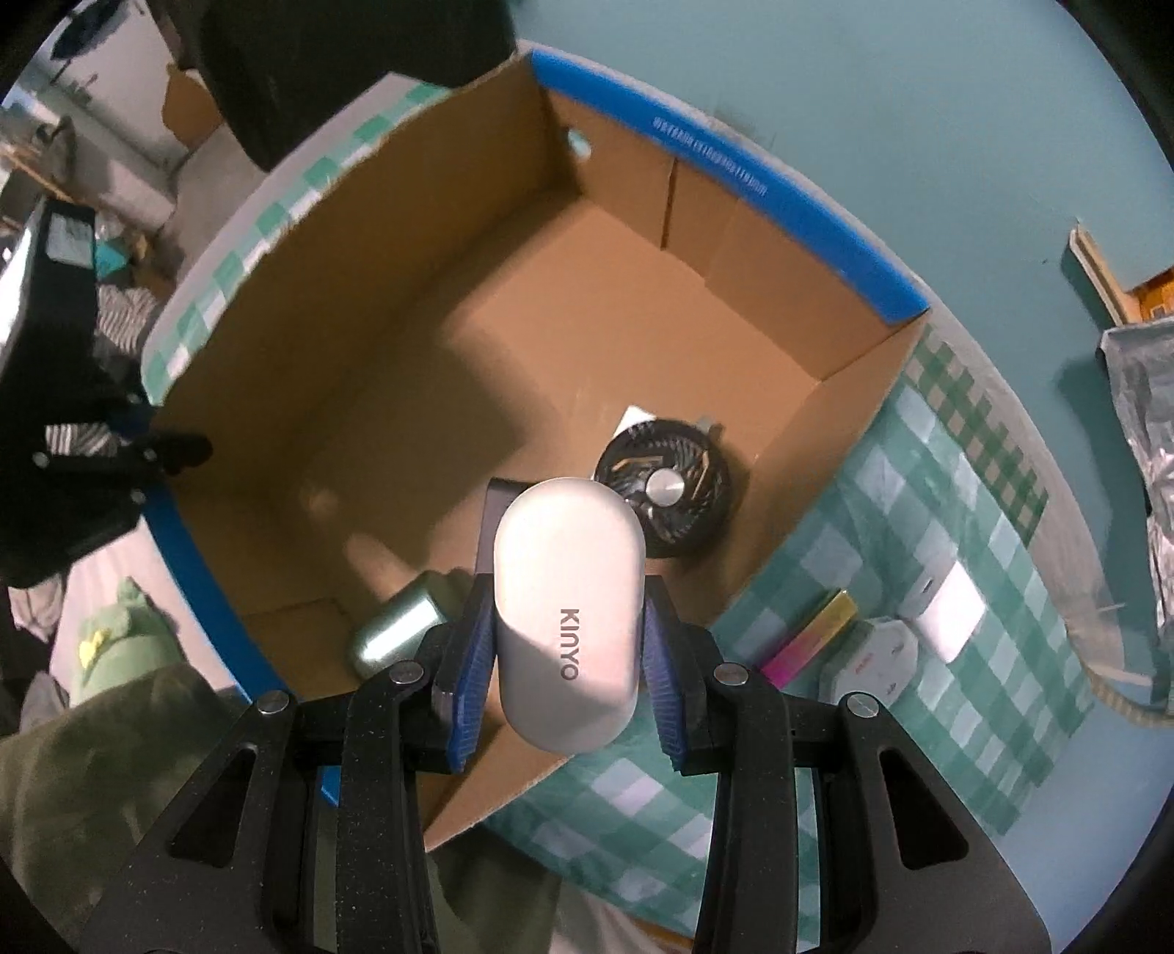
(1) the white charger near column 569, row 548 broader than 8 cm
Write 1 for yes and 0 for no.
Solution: 0
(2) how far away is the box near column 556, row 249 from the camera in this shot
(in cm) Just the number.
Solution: 25.5
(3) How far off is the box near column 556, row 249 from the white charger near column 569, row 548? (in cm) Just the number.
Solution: 21.9
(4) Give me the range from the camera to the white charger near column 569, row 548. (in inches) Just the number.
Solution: 3.9
